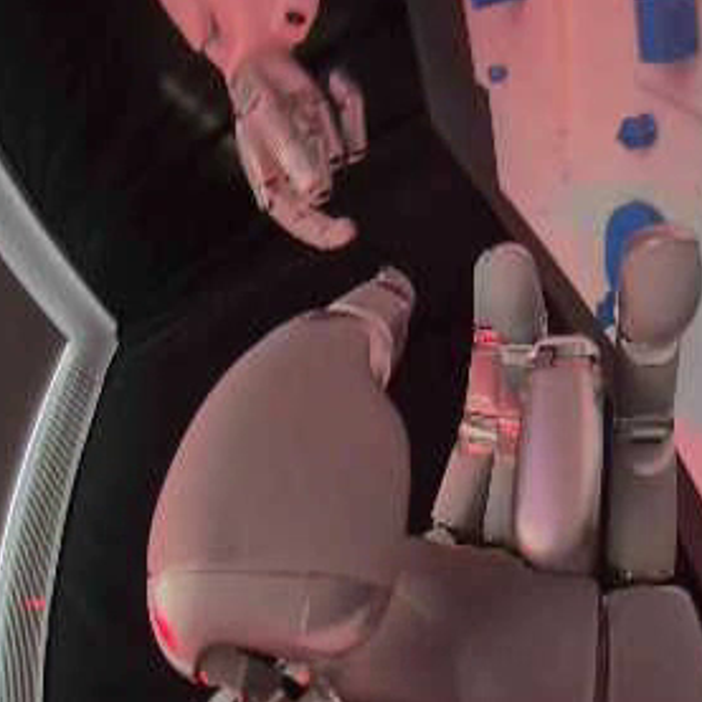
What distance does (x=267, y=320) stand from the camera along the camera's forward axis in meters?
0.978

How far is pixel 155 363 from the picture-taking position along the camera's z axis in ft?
4.031

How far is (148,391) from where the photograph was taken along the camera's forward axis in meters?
1.154

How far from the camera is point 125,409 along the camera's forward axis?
1.184 meters

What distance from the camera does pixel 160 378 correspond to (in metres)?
1.147

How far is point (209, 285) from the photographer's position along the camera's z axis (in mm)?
1272

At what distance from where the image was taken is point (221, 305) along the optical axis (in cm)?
118.0

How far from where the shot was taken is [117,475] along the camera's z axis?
1000 mm

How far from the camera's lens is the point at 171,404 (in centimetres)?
103.4
